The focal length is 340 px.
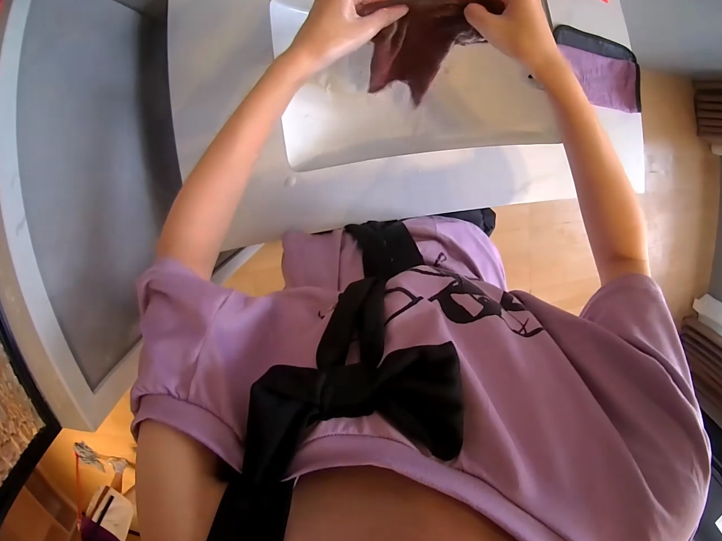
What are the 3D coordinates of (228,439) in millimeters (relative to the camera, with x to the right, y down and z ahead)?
(-80, 97, 173)

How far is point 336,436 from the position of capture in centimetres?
17.8

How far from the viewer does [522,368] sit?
207mm

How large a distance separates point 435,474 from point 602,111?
572mm

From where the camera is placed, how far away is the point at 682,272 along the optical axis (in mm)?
1311

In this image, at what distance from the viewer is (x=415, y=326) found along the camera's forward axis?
23.9 cm

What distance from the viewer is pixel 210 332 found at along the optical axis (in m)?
0.220

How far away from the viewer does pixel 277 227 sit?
1.667 ft

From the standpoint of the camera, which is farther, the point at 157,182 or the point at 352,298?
the point at 157,182

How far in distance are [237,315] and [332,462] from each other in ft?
0.439

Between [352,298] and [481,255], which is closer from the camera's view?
[352,298]

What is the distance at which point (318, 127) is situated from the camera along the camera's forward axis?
0.522 metres

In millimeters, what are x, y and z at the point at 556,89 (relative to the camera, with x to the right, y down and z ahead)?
(165, -161, 231)

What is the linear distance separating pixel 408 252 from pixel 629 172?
44.5 cm

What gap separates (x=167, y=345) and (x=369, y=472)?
6.18 inches

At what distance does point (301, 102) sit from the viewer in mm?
493

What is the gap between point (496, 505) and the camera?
0.428 feet

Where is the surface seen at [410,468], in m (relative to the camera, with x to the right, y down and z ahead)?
(0.023, 0.102, 0.153)

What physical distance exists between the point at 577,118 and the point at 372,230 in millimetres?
279

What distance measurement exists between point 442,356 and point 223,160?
229 millimetres
